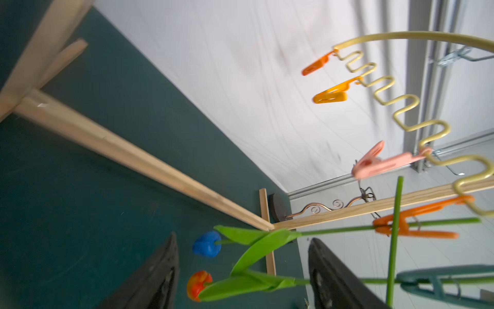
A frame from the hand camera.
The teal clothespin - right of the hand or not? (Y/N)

Y

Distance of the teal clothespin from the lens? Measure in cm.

9.5

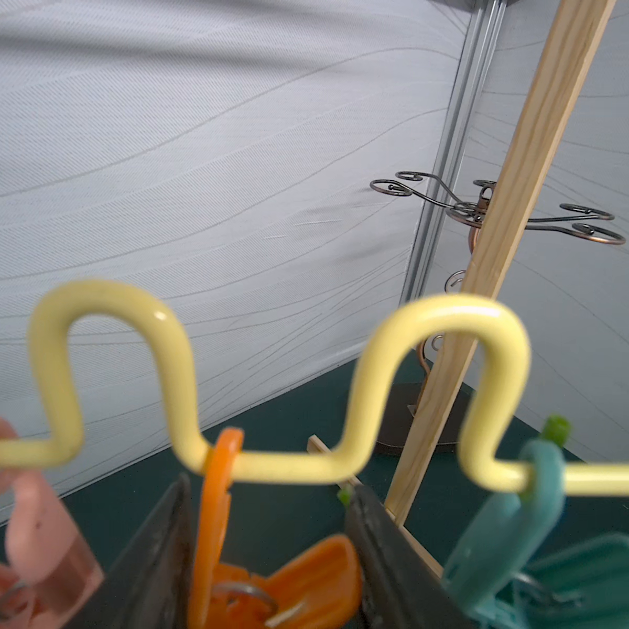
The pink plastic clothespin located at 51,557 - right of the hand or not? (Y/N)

N

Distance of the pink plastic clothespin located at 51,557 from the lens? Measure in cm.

8.7

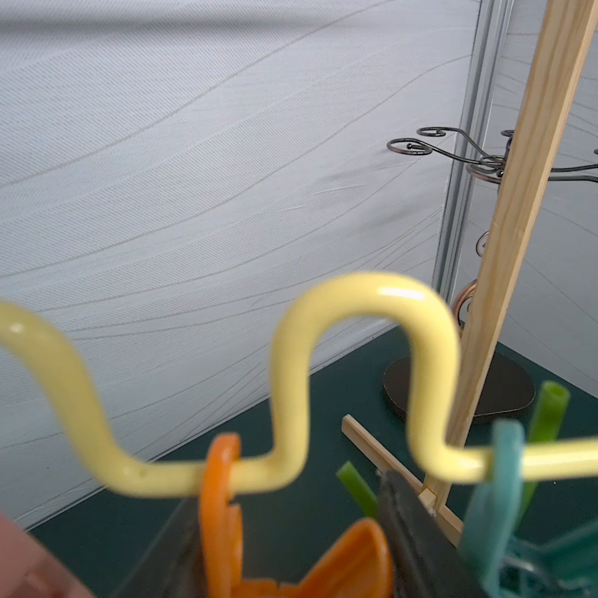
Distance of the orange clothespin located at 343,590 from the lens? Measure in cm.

7.7

